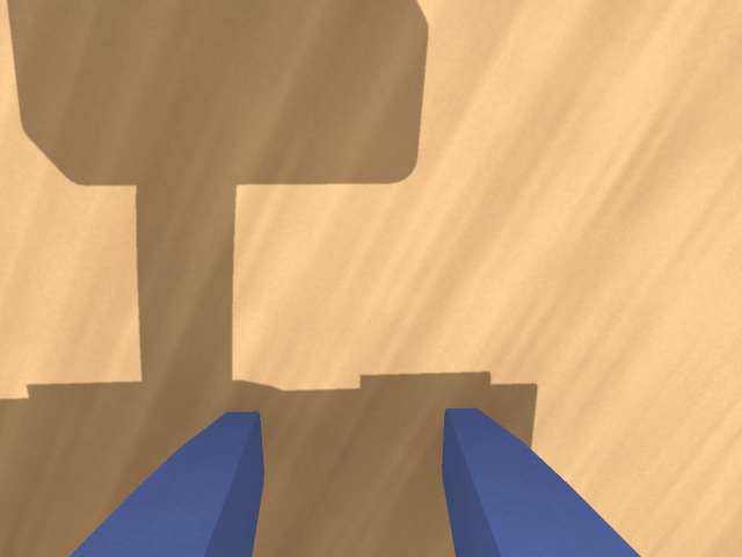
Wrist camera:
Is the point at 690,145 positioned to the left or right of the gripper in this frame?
Right, as far as I can tell.
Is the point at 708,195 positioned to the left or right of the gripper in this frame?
Right, as far as I can tell.
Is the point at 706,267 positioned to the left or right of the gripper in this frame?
Right, as far as I can tell.
